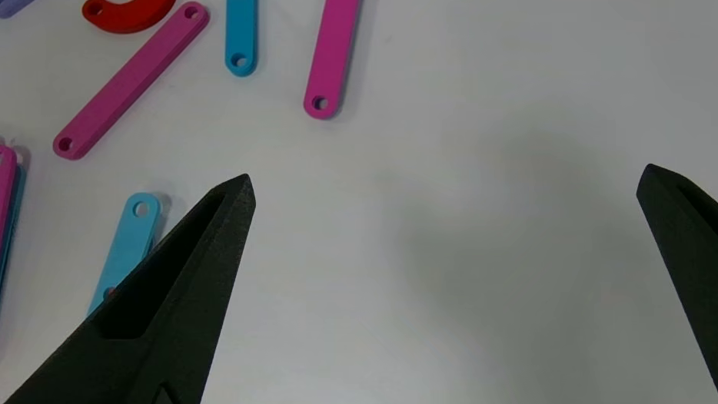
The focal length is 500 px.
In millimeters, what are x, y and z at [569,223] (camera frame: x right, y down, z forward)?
(120, 12, 273)

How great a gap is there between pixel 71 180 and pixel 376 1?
0.22 meters

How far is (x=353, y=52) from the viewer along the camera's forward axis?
319 millimetres

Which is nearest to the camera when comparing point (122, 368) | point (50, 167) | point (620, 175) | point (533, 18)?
point (122, 368)

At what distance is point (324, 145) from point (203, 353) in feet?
0.72

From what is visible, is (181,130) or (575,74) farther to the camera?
(181,130)

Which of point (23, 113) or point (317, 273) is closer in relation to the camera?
point (317, 273)

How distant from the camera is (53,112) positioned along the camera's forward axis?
1.109 feet

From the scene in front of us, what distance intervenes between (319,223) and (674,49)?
0.791 ft

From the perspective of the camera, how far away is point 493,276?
27.2cm

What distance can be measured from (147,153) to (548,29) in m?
0.26

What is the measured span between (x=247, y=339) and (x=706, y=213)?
0.797 feet

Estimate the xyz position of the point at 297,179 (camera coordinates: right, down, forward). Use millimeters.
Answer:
(-36, -13, 304)

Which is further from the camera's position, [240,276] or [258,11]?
[258,11]

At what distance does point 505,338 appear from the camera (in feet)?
0.86

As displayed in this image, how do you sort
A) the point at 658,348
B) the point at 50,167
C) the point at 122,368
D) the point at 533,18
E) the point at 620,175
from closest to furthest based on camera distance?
1. the point at 122,368
2. the point at 658,348
3. the point at 620,175
4. the point at 533,18
5. the point at 50,167

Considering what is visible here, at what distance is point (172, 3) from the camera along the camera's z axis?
344mm

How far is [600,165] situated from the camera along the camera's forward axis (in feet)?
0.92

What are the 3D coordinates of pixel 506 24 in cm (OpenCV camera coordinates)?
(9.4, -11.2, 30.9)

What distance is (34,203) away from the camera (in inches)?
12.74

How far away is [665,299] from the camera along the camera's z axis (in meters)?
0.26

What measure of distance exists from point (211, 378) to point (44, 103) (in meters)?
0.21

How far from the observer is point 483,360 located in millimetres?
262
